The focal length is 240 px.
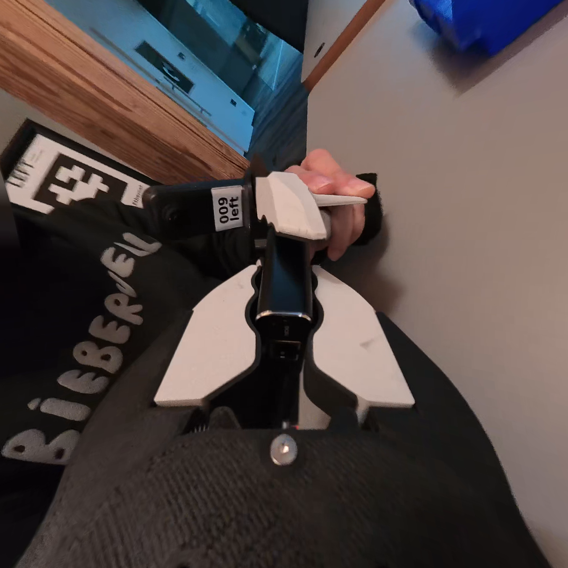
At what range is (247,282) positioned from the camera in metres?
0.11

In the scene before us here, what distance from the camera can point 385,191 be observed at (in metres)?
0.26

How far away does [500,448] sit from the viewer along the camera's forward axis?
4.93 inches

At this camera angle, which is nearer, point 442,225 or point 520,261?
point 520,261

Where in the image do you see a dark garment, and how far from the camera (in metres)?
(76, 307), 0.293 metres

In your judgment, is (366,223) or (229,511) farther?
(366,223)

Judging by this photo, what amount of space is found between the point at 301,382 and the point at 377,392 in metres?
0.20

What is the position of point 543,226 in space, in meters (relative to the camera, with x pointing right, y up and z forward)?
(0.160, 0.036, 0.147)

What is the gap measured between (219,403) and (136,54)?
5.14 m

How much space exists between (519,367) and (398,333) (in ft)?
0.34

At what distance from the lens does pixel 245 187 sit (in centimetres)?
19.9

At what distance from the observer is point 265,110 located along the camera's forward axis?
13.242ft

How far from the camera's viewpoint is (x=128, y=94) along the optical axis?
0.64 meters

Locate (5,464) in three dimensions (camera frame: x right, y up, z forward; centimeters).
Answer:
(-25.5, -16.5, 21.8)

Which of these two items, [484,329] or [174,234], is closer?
[484,329]

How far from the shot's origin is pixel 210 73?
14.316 ft

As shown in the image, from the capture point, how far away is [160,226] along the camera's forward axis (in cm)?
19.4

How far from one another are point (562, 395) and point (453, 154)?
0.650 ft
